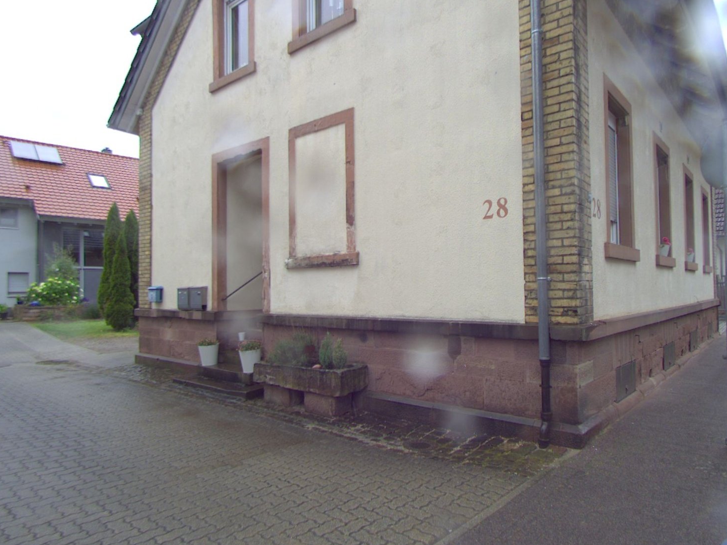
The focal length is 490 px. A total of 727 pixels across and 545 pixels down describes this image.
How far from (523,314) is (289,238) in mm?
3803

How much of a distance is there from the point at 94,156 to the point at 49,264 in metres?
11.4

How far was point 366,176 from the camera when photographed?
6470 mm

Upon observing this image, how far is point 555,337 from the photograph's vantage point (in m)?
4.79

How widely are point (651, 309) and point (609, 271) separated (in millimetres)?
2006

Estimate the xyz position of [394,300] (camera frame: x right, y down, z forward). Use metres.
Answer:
(0.39, 0.34, 6.17)

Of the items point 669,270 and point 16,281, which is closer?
point 669,270

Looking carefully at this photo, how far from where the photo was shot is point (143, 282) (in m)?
10.5

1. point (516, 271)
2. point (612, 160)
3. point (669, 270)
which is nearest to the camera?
point (516, 271)

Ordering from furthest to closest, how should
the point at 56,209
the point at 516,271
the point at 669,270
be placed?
the point at 56,209 → the point at 669,270 → the point at 516,271

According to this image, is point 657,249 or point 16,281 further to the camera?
point 16,281

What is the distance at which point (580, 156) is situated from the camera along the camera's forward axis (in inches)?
190

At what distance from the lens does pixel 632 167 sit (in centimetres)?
650

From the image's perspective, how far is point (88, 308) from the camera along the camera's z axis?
854 inches

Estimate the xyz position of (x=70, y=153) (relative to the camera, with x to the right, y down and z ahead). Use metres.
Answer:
(-18.06, -7.08, 30.48)

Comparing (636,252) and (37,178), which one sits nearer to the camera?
(636,252)

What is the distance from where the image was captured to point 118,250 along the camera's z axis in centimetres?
1725

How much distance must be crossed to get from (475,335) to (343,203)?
2582 mm

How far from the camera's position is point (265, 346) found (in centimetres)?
760

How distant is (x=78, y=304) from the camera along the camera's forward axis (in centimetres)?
2270

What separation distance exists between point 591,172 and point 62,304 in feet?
75.4

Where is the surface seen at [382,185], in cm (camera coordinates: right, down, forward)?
(24, -108, 633)

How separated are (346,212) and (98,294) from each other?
13928 mm
